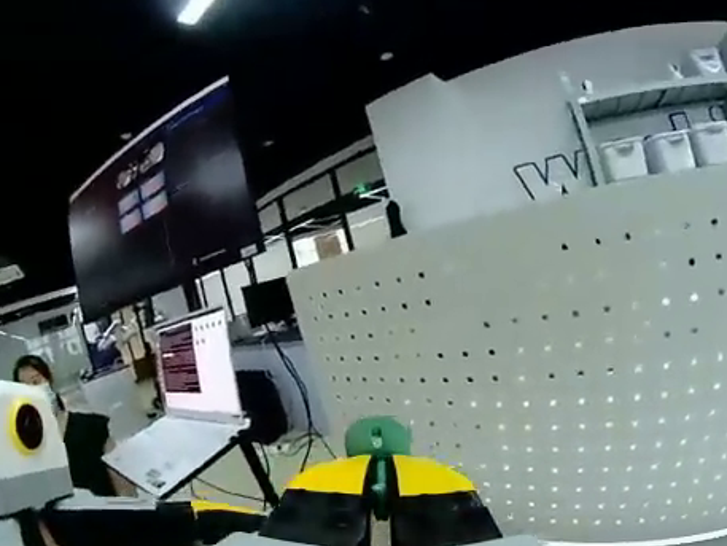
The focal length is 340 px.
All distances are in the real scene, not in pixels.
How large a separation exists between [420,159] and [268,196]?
2746 mm

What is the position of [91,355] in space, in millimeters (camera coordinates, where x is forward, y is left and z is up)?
(3321, 3676, -1009)

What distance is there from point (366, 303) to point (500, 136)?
2.575m

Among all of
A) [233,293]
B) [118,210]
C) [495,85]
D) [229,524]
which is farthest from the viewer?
[233,293]

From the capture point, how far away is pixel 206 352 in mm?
649

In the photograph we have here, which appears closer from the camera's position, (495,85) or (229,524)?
(229,524)

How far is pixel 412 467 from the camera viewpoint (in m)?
0.091

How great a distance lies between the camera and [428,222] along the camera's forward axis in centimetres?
279.3

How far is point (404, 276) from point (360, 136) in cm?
365.1

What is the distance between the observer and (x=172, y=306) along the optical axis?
144.88 inches

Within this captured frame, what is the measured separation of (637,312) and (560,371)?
81mm

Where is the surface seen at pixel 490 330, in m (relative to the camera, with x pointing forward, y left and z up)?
(0.269, -0.108, -0.048)

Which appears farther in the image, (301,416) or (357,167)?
(357,167)

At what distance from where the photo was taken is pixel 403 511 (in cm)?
6.5

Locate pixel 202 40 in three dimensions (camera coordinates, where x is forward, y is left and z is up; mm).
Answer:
(1640, 1063, 1551)

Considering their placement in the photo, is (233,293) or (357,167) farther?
(233,293)

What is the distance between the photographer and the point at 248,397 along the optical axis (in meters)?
2.364

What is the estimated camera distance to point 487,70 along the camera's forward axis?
231.2cm

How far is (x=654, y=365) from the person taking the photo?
180mm

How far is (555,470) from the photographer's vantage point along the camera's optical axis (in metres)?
0.240

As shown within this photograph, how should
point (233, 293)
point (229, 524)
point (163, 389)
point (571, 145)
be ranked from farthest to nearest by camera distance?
point (233, 293) → point (571, 145) → point (163, 389) → point (229, 524)

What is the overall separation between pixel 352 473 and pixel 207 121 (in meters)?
0.619

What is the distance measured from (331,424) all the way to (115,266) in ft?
1.912
